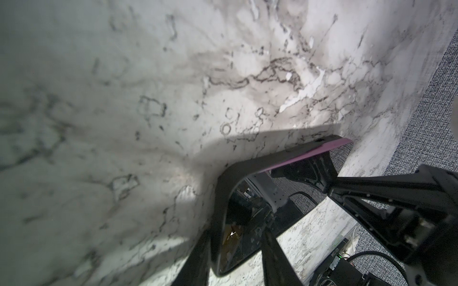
the marble located at (148, 92) camera range	5.3 cm
vertical error from the gripper axis to the marble located at (148, 92), wrist view	7.9 cm up
lateral correction for the marble located at (148, 92)	left
